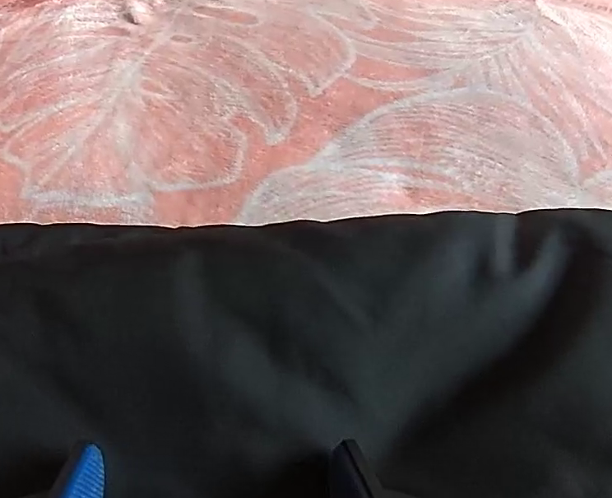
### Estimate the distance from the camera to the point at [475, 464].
0.114 m.

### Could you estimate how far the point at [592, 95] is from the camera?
0.244 m.

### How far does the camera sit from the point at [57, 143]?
0.215 m.

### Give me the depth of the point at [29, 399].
0.117 m.

